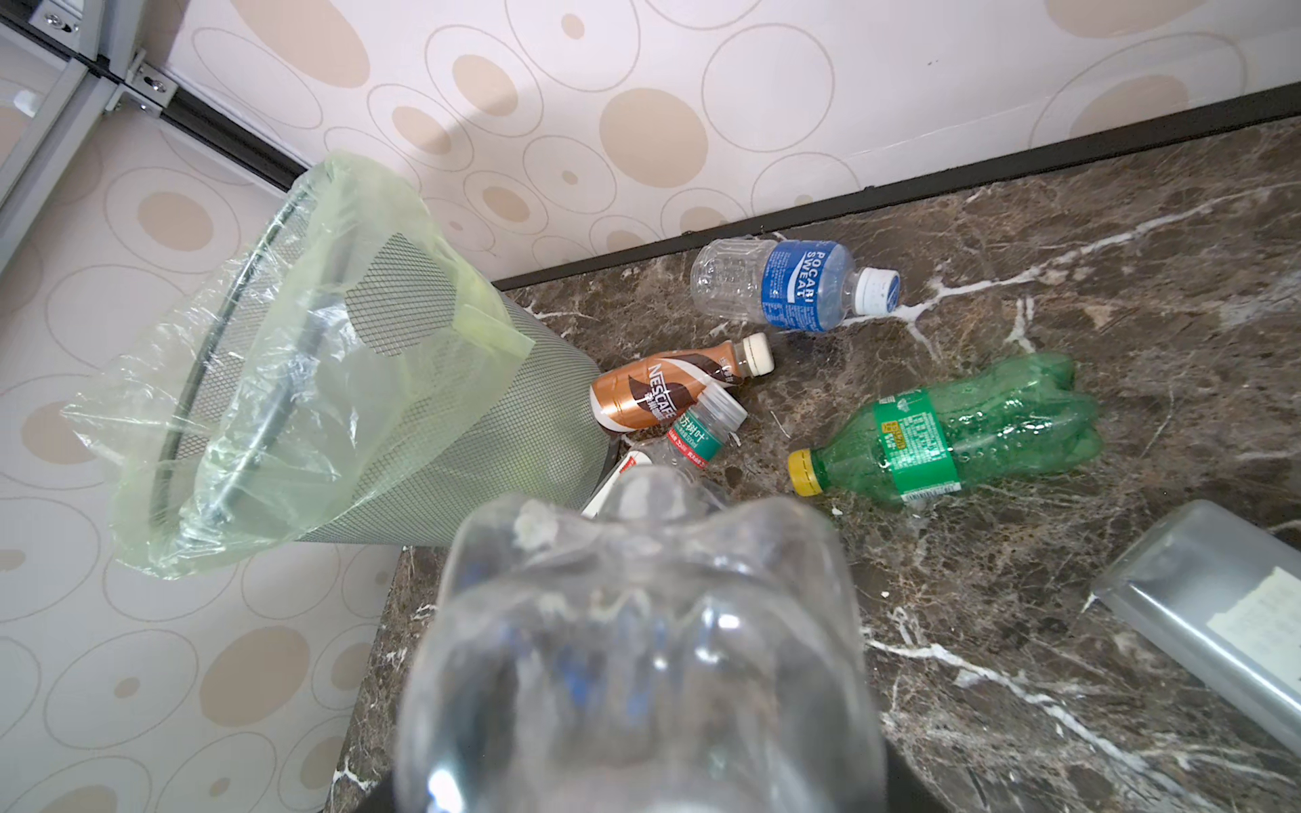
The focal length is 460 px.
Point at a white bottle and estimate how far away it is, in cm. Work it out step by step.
Pixel: (793, 283)
Edges: (691, 282), (898, 288)
Size in the image = sqrt((898 - 691)**2 + (288 - 282)**2) = 207 px
Real size ~ 16.0 cm
Distance from the camera = focal length * real size / size in the image = 460 * 16.0 / 207 = 35.6 cm
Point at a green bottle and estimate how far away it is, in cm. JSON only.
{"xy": [942, 438], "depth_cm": 25.4}
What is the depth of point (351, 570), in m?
0.637
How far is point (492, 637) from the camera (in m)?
0.065
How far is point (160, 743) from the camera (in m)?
0.489
